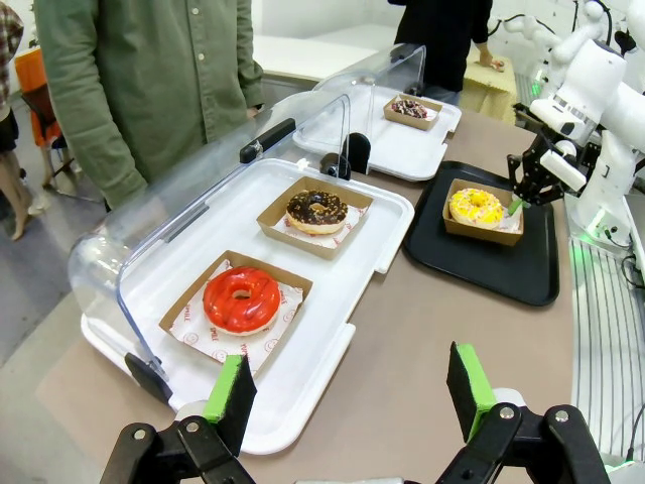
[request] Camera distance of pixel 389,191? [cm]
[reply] around 66.3 centimetres
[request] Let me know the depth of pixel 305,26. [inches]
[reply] around 73.0 inches
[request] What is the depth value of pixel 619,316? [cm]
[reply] around 62.7 centimetres
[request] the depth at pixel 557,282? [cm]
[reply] around 49.2 centimetres
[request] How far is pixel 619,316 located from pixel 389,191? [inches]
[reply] around 24.2 inches
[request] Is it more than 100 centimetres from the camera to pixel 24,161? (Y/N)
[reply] Y
